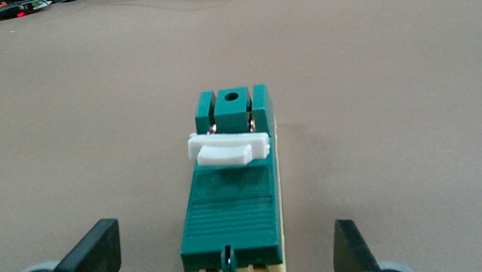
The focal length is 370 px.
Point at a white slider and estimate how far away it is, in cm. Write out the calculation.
Pixel: (209, 149)
Edges: (189, 150), (269, 148)
Size in the image = sqrt((269 - 189)^2 + (150 - 148)^2) = 80 px
Actual size ≈ 3.8 cm
Depth = focal length * actual size / size in the image = 370 * 3.8 / 80 = 17.6 cm
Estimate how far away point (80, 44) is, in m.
0.458
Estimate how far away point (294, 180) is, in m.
0.217
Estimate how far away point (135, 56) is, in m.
0.400
